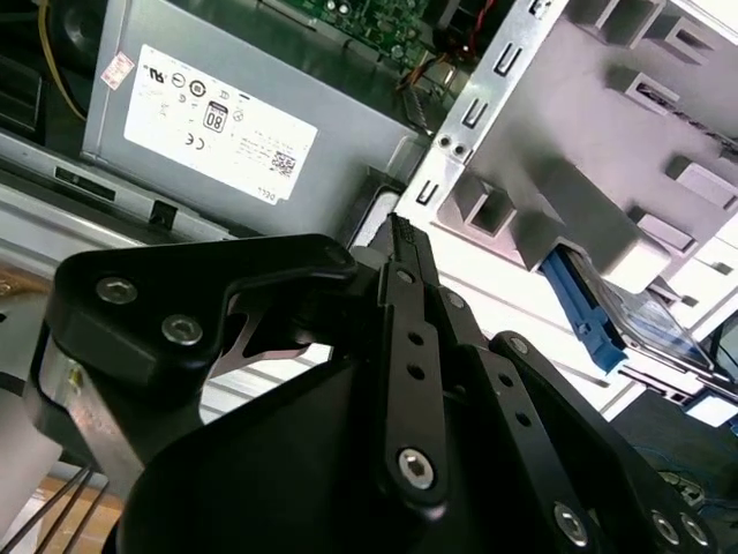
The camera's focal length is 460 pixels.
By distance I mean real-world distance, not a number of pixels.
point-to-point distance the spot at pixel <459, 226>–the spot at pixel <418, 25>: 15.8 cm.
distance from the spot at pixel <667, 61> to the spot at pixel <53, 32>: 42.4 cm.
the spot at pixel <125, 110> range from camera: 19.6 cm.
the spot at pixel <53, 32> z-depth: 31.1 cm.
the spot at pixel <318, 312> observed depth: 11.2 cm.
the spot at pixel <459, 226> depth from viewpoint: 38.6 cm.
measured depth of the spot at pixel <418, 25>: 29.9 cm.
